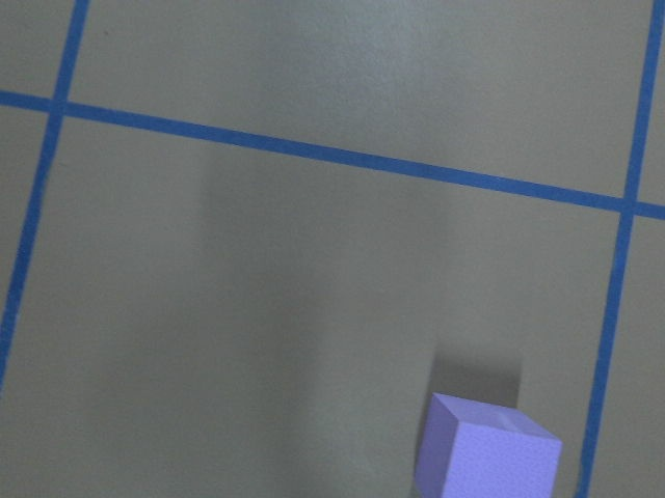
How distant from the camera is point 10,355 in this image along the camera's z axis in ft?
1.042

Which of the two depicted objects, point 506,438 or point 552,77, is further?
point 552,77

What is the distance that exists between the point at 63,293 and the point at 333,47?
0.248m

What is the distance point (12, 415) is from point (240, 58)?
285 millimetres

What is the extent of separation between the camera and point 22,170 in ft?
1.059

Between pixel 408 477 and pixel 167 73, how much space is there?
0.322 m

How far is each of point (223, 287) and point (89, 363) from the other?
102 millimetres

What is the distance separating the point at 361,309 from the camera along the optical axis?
0.328 metres

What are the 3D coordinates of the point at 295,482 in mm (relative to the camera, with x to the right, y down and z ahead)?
(-25, 159, 322)

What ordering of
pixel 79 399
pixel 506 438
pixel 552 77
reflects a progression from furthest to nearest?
1. pixel 552 77
2. pixel 79 399
3. pixel 506 438

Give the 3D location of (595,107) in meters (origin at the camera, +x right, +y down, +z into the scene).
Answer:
(0.187, -0.100, 0.340)

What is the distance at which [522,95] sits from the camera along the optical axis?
13.31 inches

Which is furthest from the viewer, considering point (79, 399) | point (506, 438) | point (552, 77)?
point (552, 77)

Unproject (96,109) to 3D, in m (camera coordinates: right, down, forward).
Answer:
(-0.161, -0.094, 0.326)

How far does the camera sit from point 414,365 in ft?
1.077

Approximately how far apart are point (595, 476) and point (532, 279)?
14.4cm

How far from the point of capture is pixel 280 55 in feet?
1.090

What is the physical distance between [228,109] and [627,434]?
14.08 inches

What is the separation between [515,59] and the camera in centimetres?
33.9

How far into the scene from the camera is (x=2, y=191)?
0.322 metres

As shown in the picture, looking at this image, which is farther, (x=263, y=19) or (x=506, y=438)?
(x=263, y=19)

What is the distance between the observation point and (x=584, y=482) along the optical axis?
0.331 meters
